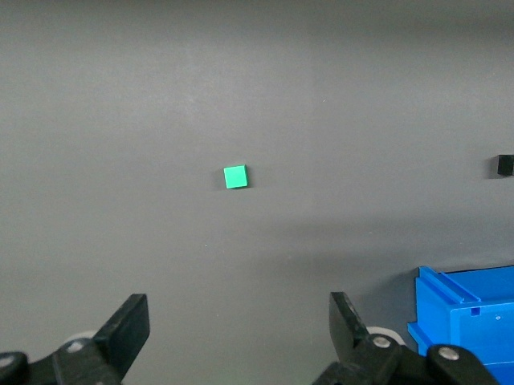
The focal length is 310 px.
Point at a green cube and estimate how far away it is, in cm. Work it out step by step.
Location: (236, 178)
Edges: (225, 178), (247, 175)
Apparent span = √((247 − 225)² + (178 − 175)²) = 22 px
Actual span ≈ 4.0 cm
Depth = focal length × actual span ÷ apparent span = 310 × 4.0 ÷ 22 = 56.4 cm
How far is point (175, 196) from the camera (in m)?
0.572
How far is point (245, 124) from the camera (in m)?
0.551
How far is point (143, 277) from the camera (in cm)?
59.6
